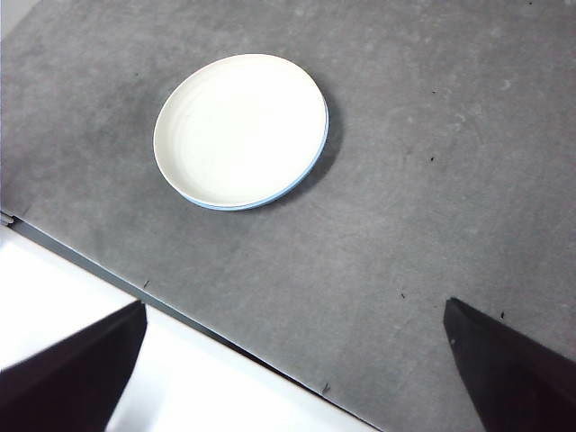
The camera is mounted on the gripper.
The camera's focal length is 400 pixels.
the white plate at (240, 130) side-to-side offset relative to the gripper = left: 2.6 in
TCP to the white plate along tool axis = 15.3 in
